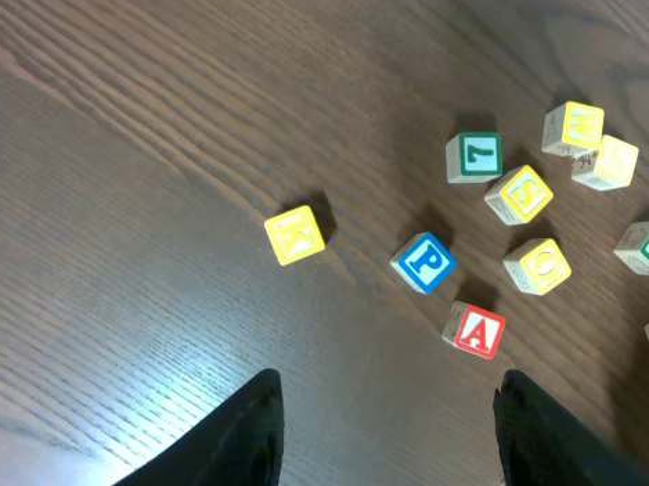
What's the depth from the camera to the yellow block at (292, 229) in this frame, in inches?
The camera is 11.1 inches from the yellow block at (292, 229).
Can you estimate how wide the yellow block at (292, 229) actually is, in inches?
Something like 1.2 inches.
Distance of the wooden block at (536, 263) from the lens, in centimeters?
Depth: 30.7 centimeters.
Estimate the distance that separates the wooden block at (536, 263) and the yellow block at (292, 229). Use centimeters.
I get 16.5 centimeters.
